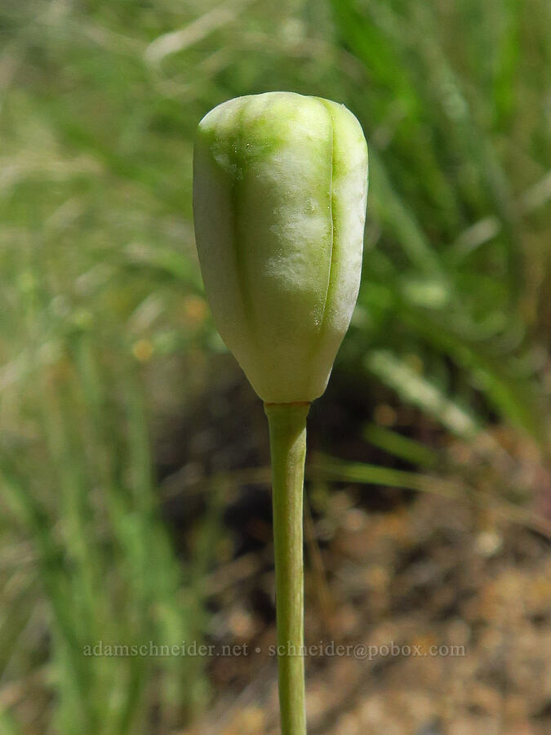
Prompt: What's the span of the green seed pod at (x=282, y=234) along its longest direction?
Response: approx. 0.022 m

Prompt: Verify: width of the green seed pod at (x=282, y=234) > 0.03 m?
Response: no

